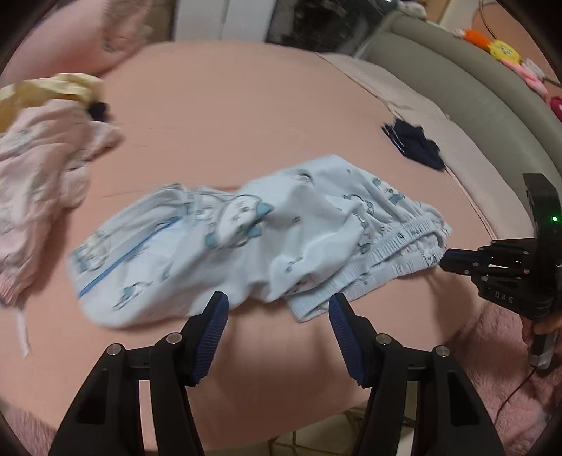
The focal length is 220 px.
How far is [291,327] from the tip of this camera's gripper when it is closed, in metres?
0.055

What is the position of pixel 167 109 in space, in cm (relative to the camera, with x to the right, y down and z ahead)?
(-19.4, -22.7, 29.2)

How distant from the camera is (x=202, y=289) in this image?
141 millimetres

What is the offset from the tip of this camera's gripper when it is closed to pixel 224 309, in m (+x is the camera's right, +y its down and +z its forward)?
(-0.028, 0.002, -0.024)

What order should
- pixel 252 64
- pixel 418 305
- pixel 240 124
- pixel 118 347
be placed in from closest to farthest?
pixel 118 347, pixel 418 305, pixel 240 124, pixel 252 64

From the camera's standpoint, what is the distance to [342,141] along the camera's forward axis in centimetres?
34.9

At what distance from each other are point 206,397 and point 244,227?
5.24 inches

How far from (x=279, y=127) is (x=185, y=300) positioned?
296mm

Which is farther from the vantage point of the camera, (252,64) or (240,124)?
(252,64)

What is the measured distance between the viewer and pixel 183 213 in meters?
0.173

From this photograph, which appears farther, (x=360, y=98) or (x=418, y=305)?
(x=360, y=98)

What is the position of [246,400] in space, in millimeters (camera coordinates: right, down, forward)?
(-24, 125, 131)

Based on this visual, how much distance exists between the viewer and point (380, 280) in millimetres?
204

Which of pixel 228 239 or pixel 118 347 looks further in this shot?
pixel 228 239

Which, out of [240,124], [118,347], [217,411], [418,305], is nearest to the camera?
[118,347]

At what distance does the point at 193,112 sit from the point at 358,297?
36.1cm

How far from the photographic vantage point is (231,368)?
0.467ft

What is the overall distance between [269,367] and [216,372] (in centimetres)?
4.2

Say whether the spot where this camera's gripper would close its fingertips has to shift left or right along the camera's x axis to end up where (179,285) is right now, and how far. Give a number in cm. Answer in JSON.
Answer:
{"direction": "left", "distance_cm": 6.6}

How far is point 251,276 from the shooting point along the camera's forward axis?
0.474 feet

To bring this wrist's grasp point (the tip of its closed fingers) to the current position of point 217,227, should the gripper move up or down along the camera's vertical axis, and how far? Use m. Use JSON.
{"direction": "up", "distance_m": 0.042}

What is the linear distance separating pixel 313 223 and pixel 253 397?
0.143 m

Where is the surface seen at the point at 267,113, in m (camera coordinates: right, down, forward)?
(-0.019, -0.225, 0.340)

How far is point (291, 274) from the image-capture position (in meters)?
0.149

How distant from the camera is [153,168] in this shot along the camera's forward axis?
221 mm

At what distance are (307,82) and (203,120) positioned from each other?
1.283 feet

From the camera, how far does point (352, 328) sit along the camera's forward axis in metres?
0.084
